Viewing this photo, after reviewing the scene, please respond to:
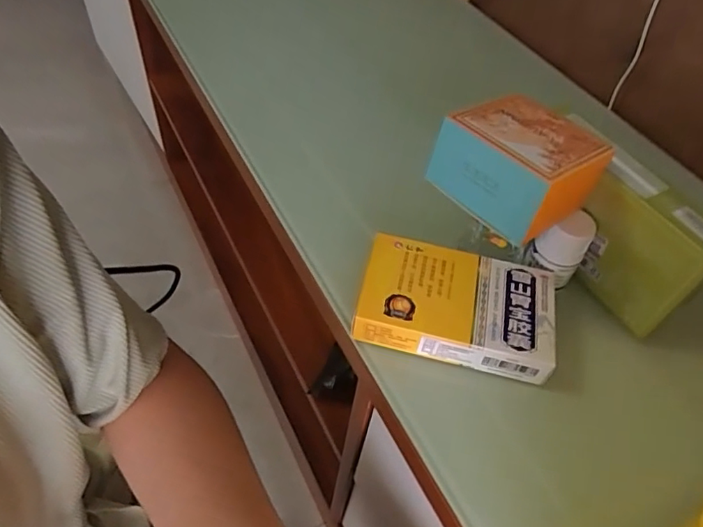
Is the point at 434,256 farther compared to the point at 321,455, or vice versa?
the point at 321,455

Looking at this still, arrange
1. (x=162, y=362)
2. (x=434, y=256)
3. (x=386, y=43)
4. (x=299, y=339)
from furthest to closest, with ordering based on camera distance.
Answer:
1. (x=386, y=43)
2. (x=299, y=339)
3. (x=434, y=256)
4. (x=162, y=362)

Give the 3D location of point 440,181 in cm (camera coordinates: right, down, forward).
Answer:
(6.2, -5.7, 36.9)

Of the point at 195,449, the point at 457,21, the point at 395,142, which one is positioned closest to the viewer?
the point at 195,449

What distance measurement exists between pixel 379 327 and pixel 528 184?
0.13m

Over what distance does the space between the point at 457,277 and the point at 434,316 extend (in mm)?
42

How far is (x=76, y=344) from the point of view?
272 millimetres

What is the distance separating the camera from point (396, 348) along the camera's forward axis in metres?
0.37

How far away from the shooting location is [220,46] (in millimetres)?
1590

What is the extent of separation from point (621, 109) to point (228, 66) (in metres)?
1.31

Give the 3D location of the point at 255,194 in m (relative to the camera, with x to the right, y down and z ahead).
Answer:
(-0.089, -0.064, 0.488)

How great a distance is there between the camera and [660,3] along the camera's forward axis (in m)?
0.48

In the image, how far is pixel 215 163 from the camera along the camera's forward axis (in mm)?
851

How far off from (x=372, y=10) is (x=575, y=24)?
0.52 m

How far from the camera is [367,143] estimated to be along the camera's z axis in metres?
1.56

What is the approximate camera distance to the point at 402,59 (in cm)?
114.5

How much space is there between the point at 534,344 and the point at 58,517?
1.020 ft

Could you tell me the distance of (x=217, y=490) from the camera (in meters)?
0.29

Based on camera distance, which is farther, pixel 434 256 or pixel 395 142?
pixel 395 142

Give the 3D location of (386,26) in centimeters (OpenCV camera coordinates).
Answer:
(7.4, -50.0, 111.0)

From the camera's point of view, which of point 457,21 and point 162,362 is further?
point 457,21

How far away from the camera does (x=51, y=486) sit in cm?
29.3

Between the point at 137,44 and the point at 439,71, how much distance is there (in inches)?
22.66
